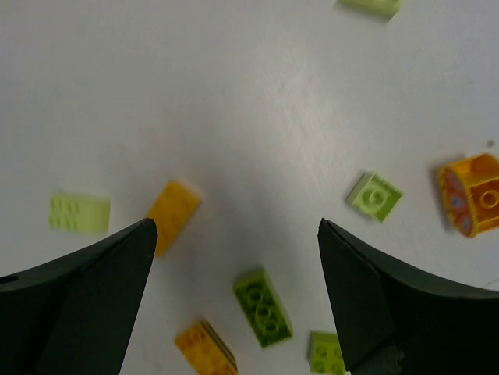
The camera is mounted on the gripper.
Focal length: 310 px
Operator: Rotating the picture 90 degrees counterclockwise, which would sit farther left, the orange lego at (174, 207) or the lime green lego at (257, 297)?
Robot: the orange lego
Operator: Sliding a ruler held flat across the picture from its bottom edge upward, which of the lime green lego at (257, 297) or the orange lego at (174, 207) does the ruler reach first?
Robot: the lime green lego
